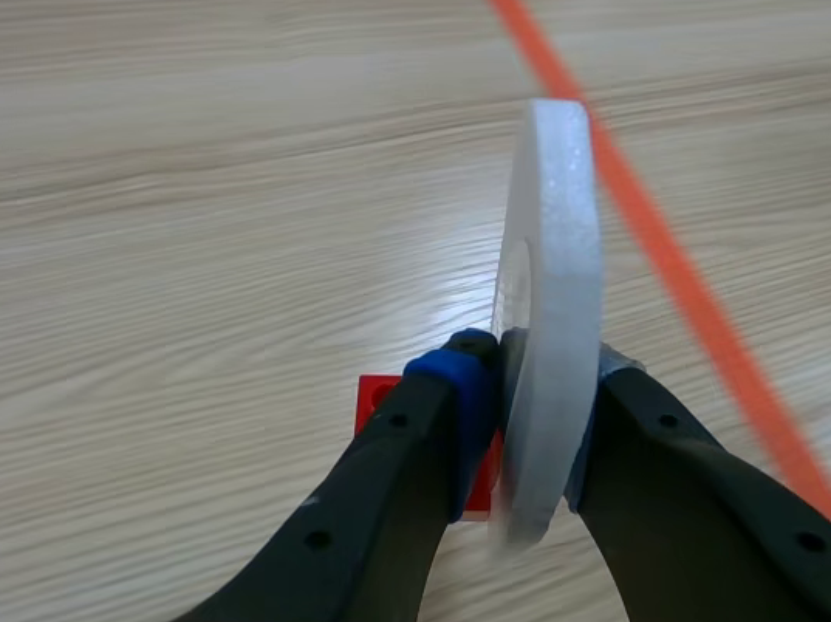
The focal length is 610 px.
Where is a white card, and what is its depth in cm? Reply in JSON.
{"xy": [550, 290], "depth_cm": 10.7}
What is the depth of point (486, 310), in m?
0.249
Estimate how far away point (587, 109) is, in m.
0.321
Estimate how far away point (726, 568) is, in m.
0.088
